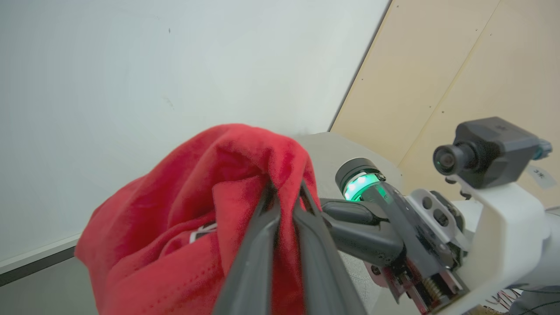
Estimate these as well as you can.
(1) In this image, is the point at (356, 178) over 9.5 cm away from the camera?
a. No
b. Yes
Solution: b
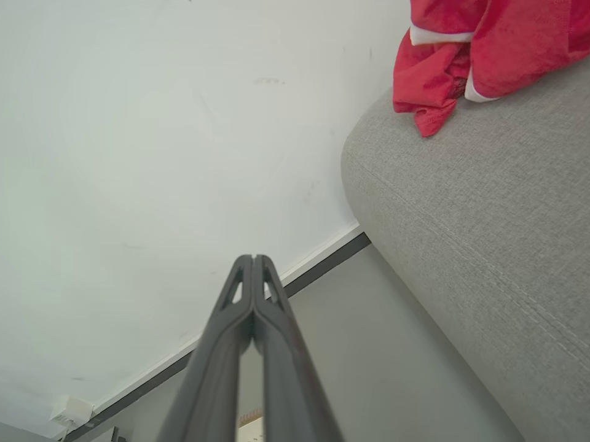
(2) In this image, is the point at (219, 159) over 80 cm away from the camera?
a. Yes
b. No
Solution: b
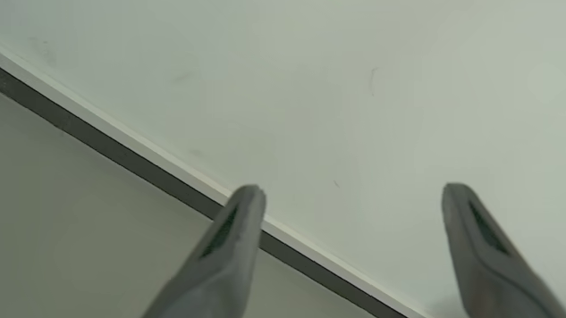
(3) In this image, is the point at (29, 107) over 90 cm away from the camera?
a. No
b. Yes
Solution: a
